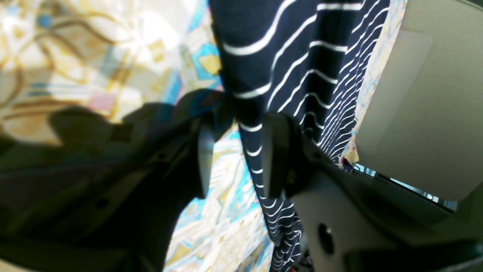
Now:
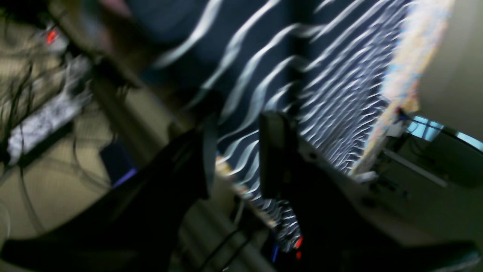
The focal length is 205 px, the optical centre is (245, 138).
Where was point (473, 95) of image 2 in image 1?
[401, 150]
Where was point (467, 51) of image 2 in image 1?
[392, 115]
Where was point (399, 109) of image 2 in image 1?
[344, 159]
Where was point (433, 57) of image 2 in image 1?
[365, 117]
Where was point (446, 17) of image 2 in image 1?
[374, 87]
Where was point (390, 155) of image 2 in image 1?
hidden
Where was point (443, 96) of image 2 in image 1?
[377, 150]
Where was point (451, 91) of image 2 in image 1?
[383, 146]
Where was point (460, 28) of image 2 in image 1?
[385, 96]
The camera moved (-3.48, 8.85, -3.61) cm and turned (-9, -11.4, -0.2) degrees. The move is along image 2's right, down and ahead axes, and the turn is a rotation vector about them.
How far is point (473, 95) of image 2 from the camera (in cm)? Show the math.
Same point in image 1: (401, 150)
Lens distortion: too large to triangulate
Depth ~ 73.1 cm
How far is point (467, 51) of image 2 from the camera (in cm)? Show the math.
Same point in image 1: (392, 115)
Lens distortion: too large to triangulate
Depth ~ 65.6 cm
